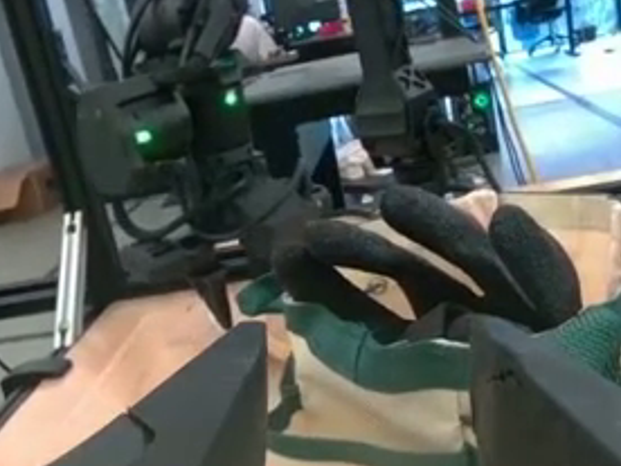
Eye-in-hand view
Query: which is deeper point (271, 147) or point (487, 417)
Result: Point (271, 147).
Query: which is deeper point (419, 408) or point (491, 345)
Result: Point (419, 408).
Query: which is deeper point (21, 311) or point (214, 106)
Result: Point (21, 311).
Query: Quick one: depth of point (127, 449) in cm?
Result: 6.6 centimetres.
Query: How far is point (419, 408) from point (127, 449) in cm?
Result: 18.7 centimetres.
